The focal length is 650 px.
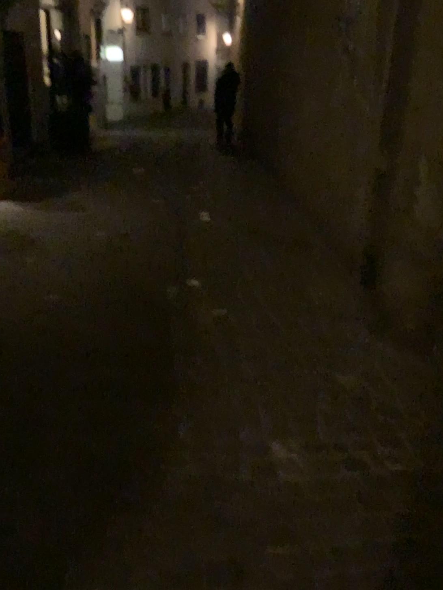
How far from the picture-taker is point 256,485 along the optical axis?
2205 millimetres

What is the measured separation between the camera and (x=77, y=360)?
9.88 ft

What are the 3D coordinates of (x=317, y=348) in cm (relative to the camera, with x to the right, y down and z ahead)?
(48, 27, 325)

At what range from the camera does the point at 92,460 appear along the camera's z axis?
2274 mm

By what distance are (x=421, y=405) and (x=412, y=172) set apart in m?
1.40

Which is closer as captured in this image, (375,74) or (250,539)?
(250,539)

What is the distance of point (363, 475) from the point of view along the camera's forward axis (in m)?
2.26

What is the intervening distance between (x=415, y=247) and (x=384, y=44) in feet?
4.69

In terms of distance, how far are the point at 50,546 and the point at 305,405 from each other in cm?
124

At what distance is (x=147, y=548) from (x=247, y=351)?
1.46 meters

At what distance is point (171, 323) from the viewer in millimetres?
3515

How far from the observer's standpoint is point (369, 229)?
400 centimetres

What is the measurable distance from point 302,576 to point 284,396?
1039 mm

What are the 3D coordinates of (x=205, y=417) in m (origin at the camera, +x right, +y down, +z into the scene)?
(-0.07, 0.50, 2.60)

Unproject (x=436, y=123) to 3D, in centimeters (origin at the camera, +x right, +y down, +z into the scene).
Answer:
(105, -84, 323)

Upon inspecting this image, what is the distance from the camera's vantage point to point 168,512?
80.3 inches

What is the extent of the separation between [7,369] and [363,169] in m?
2.47

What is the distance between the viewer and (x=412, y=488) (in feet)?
7.20

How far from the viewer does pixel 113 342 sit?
324 cm
